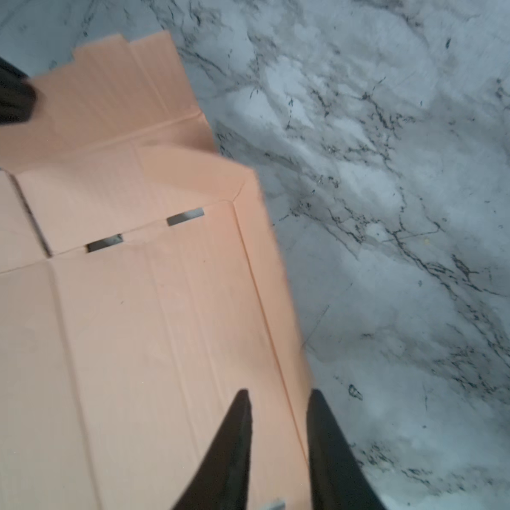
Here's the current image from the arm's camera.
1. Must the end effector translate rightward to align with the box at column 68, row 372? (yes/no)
no
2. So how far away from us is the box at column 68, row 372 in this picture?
14.3 cm
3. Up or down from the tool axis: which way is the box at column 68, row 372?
down
